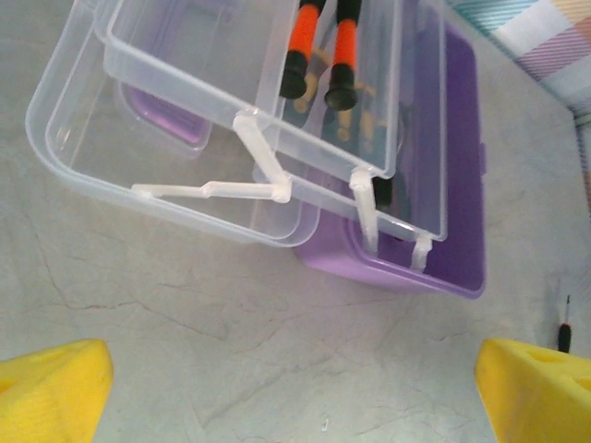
how much distance between gripper fingers and the purple case @ (456, 265)
a. 49 centimeters
b. 26 centimeters
b.
How far must the jaws travel forward to reach the level of the thin black-and-orange-handled screwdriver @ (302, 41)?
a. 26 centimeters
b. 17 centimeters
c. 7 centimeters
d. 11 centimeters
d.
Compute the x-y correction (end-effector frame, no approach) needed to point the gripper at the thin black-and-orange-handled screwdriver @ (302, 41).
a. 0 centimeters to the right; 7 centimeters up
b. 0 centimeters to the right; 7 centimeters down
a.
